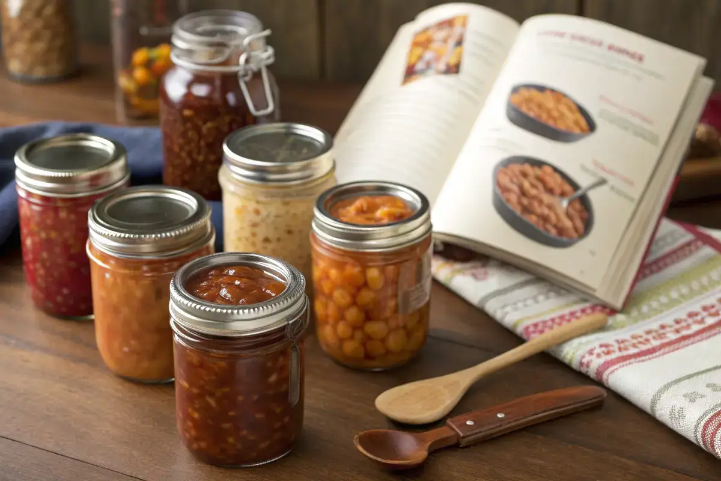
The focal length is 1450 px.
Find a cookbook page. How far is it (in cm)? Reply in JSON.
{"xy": [566, 143], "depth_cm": 100.7}
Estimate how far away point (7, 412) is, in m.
0.84
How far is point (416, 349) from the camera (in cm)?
89.5
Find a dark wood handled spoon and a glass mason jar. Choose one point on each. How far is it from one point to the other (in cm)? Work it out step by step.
Dark wood handled spoon: at (474, 427), depth ≈ 82.4 cm
Glass mason jar: at (238, 359), depth ≈ 77.4 cm
Gap across the image ≈ 13.7 cm
Depth gap = 82.4 - 77.4 = 5.0 cm
Distance = √(gap across the image² + depth gap²) = √(13.7² + 5.0²) = 14.6 cm
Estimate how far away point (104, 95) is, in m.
1.30
